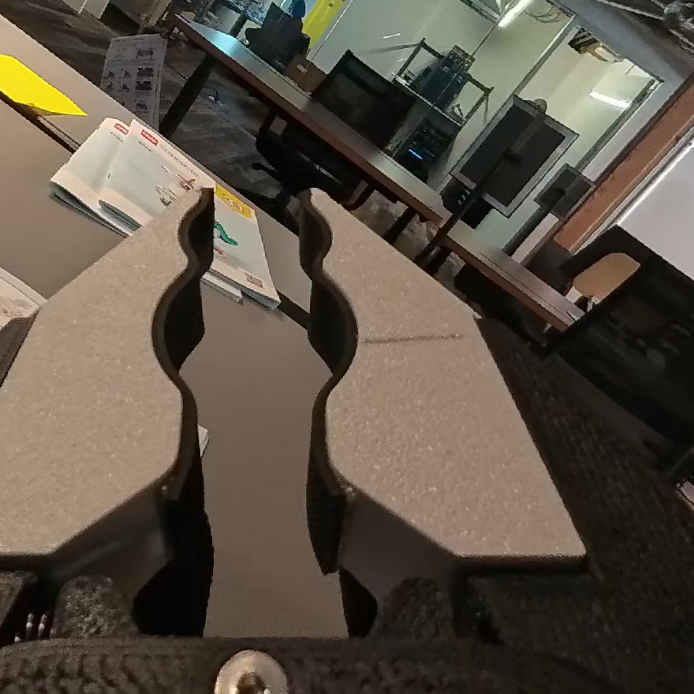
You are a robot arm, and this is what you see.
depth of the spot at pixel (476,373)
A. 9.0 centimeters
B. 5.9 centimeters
A

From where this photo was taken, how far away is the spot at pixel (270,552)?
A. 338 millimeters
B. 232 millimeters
B

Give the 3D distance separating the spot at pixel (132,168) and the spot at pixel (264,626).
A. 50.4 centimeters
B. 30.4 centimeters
B

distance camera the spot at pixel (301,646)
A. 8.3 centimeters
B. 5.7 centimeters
B

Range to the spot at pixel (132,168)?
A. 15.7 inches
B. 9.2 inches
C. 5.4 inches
A

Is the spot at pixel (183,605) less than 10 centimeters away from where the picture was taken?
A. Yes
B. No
B

